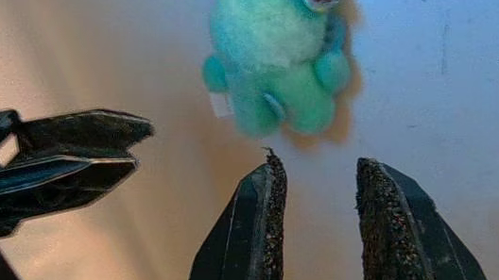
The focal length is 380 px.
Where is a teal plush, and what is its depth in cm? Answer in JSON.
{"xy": [280, 63], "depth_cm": 18.7}
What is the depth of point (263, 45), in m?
0.184
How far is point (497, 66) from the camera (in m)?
0.147
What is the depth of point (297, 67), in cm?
19.1
